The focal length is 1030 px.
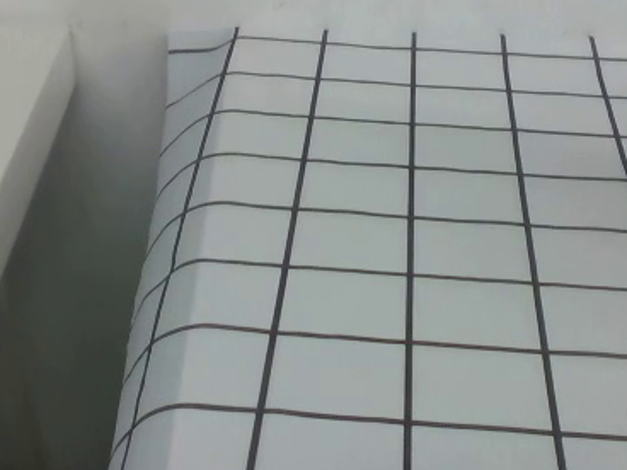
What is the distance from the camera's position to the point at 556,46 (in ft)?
1.916

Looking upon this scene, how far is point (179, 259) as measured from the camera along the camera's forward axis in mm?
416

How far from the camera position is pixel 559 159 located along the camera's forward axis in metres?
0.486

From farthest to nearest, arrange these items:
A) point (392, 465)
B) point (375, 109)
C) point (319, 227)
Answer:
1. point (375, 109)
2. point (319, 227)
3. point (392, 465)

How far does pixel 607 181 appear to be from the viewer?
1.550 feet

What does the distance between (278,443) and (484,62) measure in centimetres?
30.2

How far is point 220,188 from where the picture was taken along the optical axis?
45.3cm

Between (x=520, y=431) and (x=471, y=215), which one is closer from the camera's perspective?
(x=520, y=431)

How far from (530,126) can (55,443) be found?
1.436ft

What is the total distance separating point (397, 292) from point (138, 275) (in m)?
0.313

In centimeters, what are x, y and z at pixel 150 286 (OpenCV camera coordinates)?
(-6.6, 2.1, 41.7)

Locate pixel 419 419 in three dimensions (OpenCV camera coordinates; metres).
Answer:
(0.036, 0.063, 0.344)

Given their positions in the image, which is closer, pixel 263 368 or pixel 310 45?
pixel 263 368

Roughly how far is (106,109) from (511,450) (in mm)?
361

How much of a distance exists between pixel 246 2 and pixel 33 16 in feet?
0.379

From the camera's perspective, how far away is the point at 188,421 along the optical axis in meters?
0.340

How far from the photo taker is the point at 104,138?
0.620m

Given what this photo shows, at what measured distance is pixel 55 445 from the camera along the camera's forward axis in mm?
757

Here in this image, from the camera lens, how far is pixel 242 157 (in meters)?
0.475

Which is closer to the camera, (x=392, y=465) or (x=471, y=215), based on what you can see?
(x=392, y=465)

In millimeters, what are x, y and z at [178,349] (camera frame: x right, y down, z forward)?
(-49, 42, 371)

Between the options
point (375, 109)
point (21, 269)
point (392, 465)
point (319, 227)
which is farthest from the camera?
point (21, 269)

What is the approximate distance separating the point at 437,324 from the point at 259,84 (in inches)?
7.86
